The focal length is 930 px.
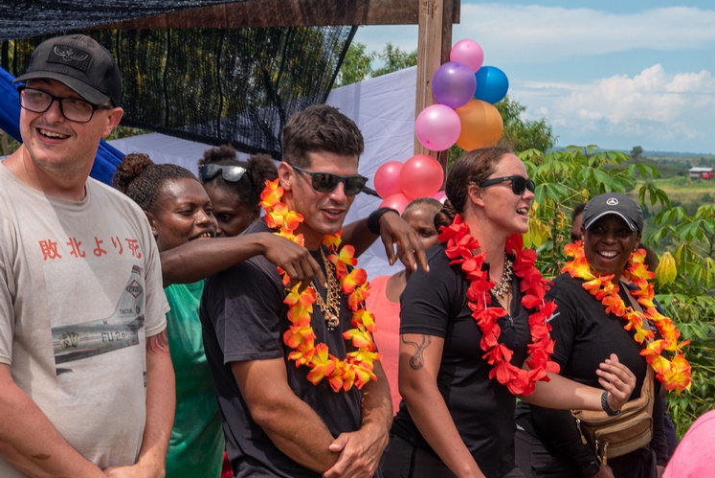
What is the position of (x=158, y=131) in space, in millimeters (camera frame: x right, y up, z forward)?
(-1326, 714, 6222)

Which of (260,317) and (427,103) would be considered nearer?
(260,317)

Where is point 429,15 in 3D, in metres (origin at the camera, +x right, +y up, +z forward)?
(0.47, 1.46, 6.12)

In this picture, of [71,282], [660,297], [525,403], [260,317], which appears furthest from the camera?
[660,297]

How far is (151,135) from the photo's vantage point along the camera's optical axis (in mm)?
7163

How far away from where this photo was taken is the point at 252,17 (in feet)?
20.2

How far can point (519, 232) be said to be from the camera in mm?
3260

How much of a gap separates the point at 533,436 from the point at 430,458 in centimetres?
76

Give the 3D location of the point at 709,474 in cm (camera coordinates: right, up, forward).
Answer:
(53, -35, 139)

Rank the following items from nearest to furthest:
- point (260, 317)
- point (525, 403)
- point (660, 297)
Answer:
point (260, 317) < point (525, 403) < point (660, 297)

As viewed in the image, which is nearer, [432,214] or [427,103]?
[432,214]

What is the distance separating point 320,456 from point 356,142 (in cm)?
88

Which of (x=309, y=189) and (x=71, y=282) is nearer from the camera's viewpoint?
(x=71, y=282)

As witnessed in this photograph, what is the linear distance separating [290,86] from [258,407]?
4311 mm

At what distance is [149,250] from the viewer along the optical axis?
7.69ft

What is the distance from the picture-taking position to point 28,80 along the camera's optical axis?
2.11 m

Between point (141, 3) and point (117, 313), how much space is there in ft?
13.1

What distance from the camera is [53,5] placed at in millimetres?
5521

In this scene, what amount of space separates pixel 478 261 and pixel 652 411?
114 cm

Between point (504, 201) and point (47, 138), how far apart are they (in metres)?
1.63

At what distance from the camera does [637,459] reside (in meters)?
3.61

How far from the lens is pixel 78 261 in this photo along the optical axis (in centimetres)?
205

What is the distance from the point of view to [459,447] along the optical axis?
287 cm
